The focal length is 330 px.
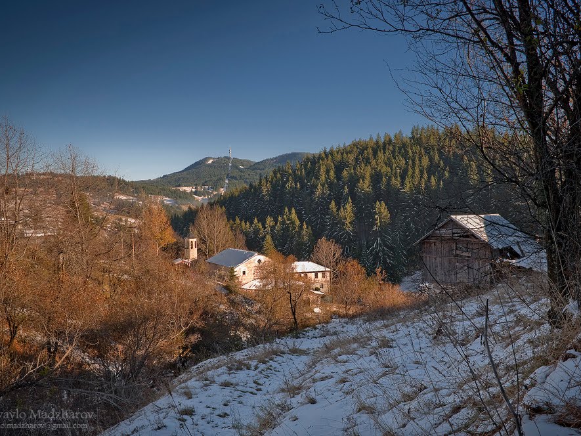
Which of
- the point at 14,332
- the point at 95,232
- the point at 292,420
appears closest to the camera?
the point at 292,420

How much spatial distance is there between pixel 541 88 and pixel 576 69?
244 mm

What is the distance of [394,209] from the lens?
182ft

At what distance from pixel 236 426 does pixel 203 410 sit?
97 cm

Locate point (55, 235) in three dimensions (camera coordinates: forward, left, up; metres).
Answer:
(15.14, 10.42, -0.78)

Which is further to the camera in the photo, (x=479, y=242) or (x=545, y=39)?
(x=479, y=242)

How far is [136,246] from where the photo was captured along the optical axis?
72.0ft

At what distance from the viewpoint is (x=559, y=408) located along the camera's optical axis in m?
1.65

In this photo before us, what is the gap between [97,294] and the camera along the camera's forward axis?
1469 centimetres

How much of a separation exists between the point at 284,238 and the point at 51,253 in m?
45.0

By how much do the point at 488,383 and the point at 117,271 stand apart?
1832cm

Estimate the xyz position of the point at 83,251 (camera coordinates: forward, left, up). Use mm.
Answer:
(16100, 9780, -1578)

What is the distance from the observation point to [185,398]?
5.12m

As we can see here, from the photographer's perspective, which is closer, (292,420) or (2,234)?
(292,420)

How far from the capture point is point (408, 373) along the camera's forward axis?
373 centimetres

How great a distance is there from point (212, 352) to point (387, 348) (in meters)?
11.7

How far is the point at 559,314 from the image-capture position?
2.46m

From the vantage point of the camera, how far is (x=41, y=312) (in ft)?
38.3

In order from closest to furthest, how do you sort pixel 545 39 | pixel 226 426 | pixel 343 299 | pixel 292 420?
pixel 545 39 → pixel 292 420 → pixel 226 426 → pixel 343 299

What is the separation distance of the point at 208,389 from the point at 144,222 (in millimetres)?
21266

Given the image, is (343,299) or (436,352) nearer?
(436,352)

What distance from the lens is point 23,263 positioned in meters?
12.4

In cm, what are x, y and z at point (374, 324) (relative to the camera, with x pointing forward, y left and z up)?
(910, -234, -294)
